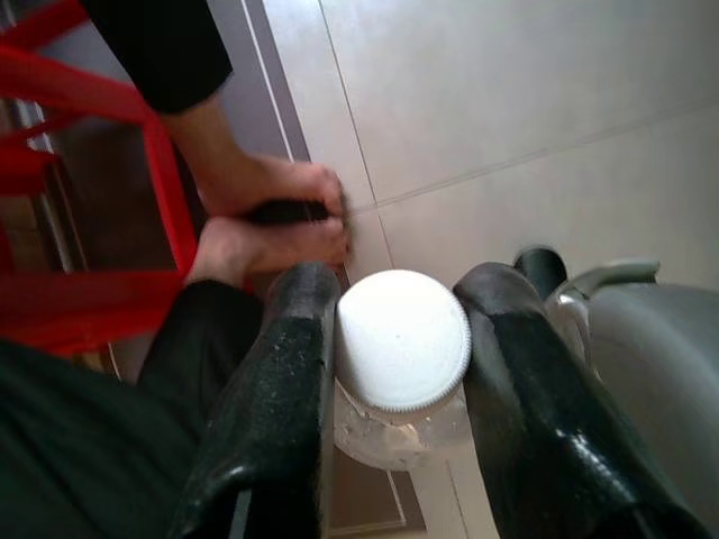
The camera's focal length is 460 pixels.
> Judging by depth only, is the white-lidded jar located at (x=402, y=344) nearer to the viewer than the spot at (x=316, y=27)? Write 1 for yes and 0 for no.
1
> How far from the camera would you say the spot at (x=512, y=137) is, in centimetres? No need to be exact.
61 centimetres.
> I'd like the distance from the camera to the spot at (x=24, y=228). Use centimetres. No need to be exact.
86 centimetres.
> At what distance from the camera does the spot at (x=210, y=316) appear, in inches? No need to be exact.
19 inches.
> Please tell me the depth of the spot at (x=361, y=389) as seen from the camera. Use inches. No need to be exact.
3 inches.
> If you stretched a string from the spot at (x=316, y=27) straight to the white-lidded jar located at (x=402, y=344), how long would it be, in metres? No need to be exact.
0.69 metres.
